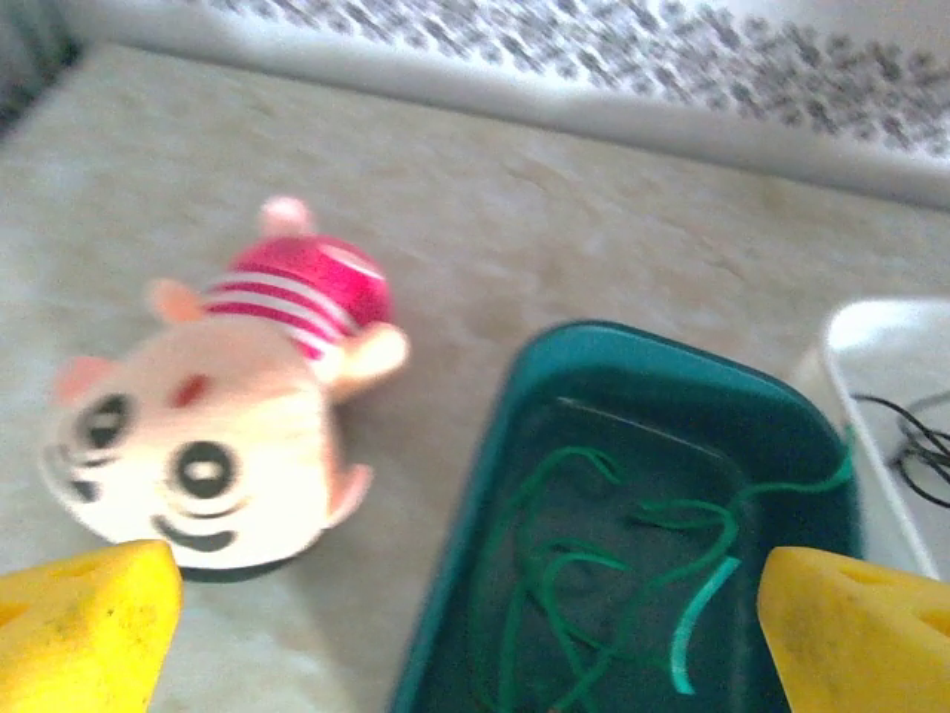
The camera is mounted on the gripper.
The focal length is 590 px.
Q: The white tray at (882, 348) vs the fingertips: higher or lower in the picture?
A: Higher.
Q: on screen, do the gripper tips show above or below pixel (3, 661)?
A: Above.
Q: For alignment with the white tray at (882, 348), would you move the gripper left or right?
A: Right.
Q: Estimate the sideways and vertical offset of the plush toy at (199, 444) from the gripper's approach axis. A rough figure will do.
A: Left 10 cm; down 4 cm.
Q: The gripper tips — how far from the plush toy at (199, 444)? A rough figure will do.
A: 15 cm.
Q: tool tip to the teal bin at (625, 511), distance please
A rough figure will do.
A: 23 cm.
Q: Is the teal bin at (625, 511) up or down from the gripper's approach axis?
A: Down.
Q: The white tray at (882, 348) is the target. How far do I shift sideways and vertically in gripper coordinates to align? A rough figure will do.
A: Right 25 cm; down 7 cm.
